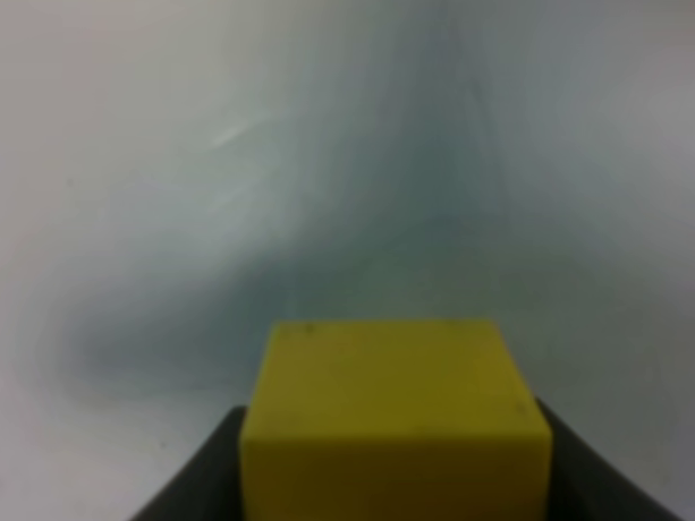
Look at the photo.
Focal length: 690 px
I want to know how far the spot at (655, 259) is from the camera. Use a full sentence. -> The depth of the spot at (655, 259) is 6.7 in.
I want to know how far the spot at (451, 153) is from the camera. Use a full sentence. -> The depth of the spot at (451, 153) is 6.6 in.
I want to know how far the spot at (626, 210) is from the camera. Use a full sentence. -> The depth of the spot at (626, 210) is 6.6 in.
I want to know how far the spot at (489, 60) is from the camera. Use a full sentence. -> The depth of the spot at (489, 60) is 6.4 in.
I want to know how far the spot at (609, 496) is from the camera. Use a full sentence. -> The depth of the spot at (609, 496) is 4.2 in.
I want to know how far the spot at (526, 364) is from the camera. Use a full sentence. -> The depth of the spot at (526, 364) is 6.8 in.
